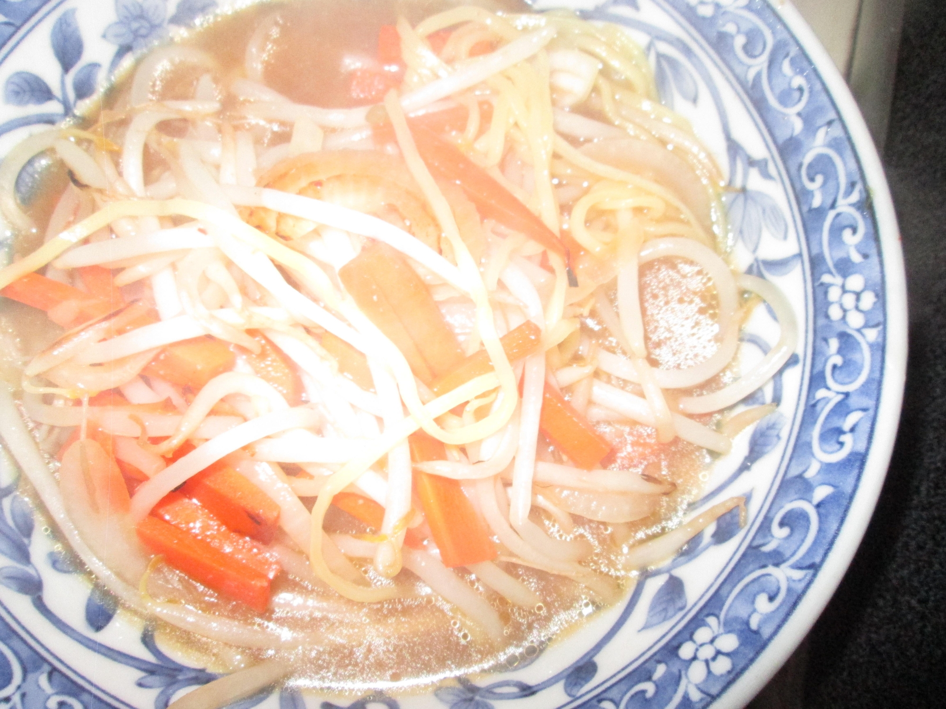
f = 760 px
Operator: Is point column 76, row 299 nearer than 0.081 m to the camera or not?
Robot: no
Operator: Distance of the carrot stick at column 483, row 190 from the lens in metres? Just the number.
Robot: 0.160
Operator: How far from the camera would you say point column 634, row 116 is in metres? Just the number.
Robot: 0.176
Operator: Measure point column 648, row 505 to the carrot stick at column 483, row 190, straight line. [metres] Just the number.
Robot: 0.075
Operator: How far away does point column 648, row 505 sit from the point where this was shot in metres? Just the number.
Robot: 0.161
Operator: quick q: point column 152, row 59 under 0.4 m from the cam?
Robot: yes
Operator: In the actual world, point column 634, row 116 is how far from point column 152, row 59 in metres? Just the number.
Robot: 0.113
